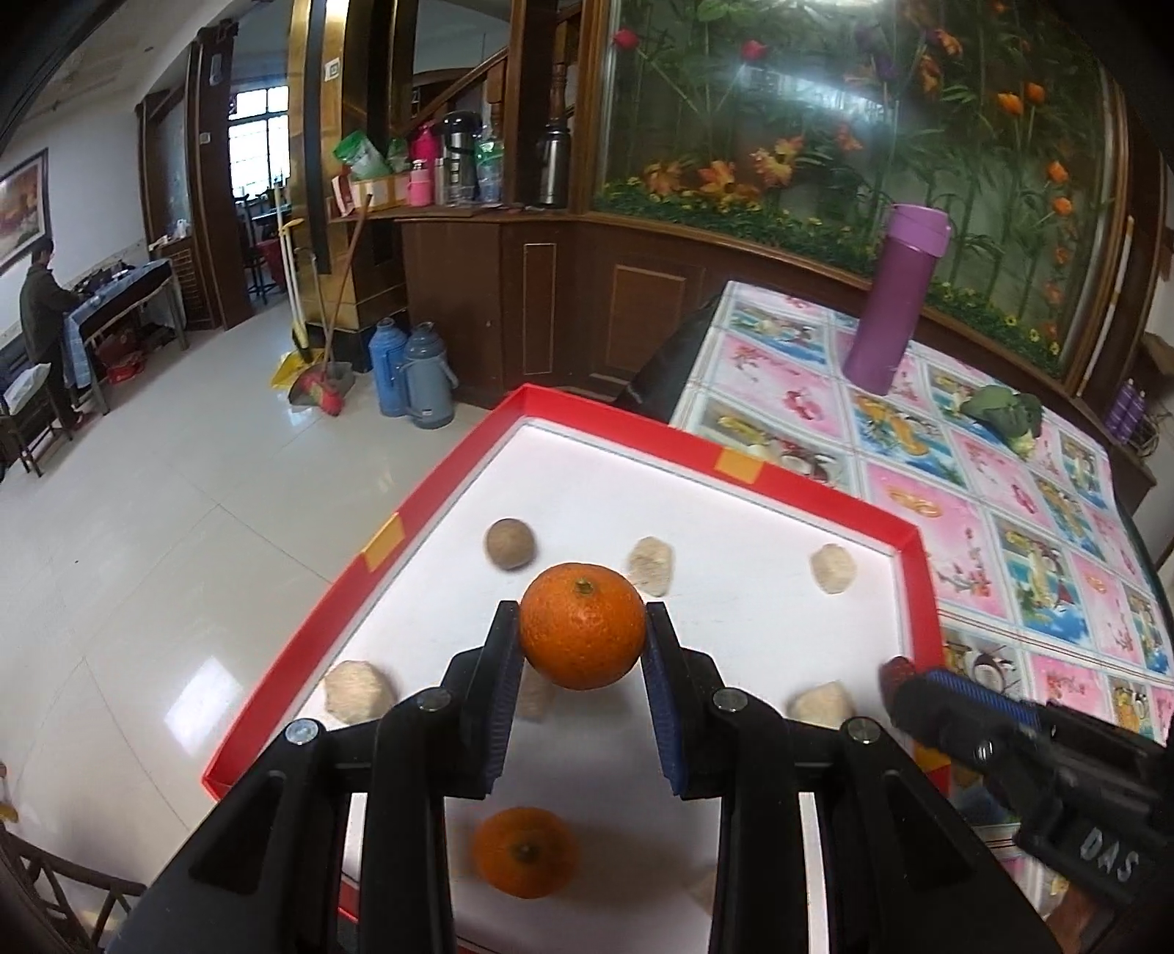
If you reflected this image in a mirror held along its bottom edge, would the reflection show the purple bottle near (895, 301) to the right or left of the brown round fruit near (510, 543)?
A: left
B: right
B: right
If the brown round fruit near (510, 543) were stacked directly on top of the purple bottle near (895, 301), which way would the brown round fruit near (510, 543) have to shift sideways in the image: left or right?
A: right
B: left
A: right
